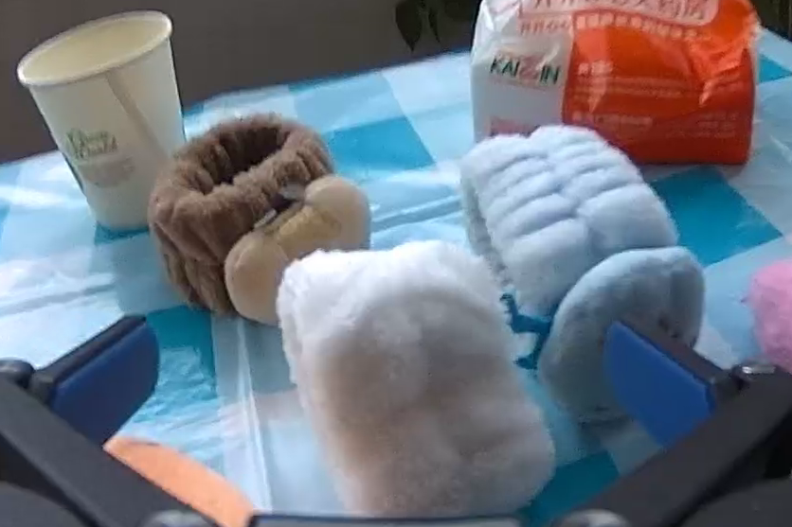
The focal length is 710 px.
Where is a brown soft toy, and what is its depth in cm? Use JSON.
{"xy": [244, 196], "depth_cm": 23.0}
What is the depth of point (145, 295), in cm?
26.5
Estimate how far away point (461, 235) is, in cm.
27.4
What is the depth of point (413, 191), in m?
0.307
